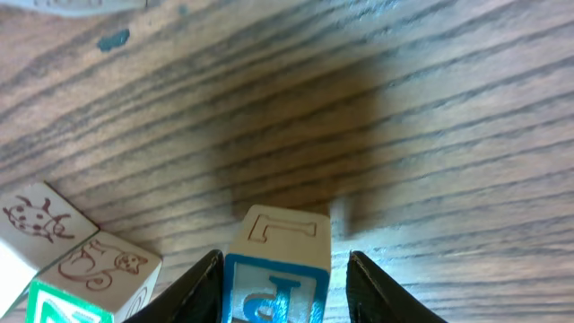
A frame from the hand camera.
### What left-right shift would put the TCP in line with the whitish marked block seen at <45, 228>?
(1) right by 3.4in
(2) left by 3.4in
2

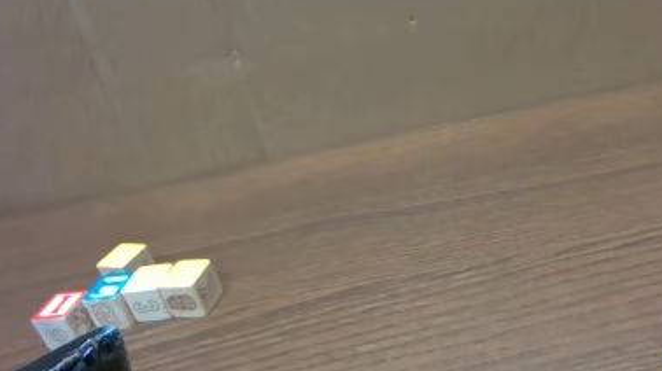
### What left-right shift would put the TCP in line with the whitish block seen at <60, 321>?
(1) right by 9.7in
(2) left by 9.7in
2

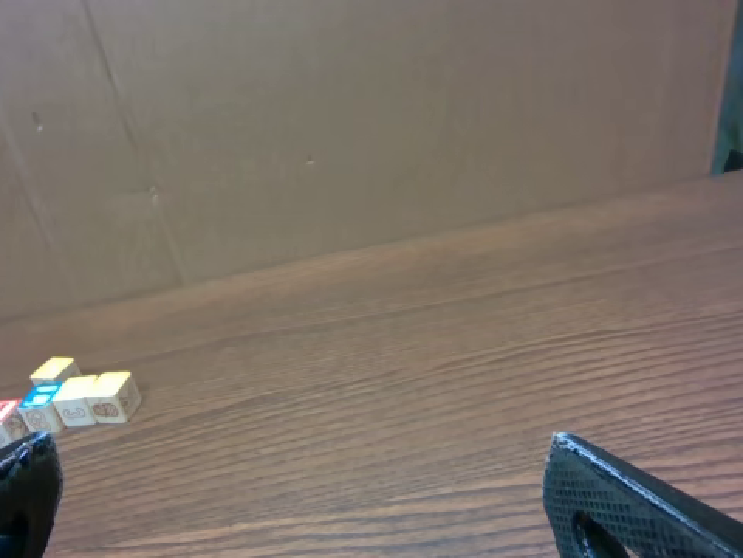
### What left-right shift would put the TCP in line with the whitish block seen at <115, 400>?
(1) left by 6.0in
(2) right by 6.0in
1

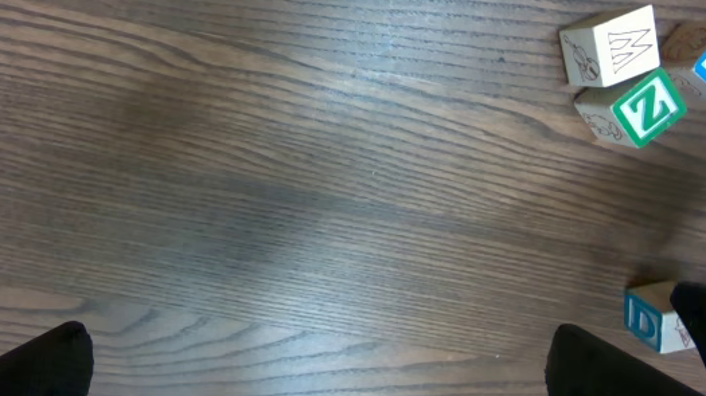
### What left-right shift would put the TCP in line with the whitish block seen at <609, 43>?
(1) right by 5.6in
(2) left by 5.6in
1

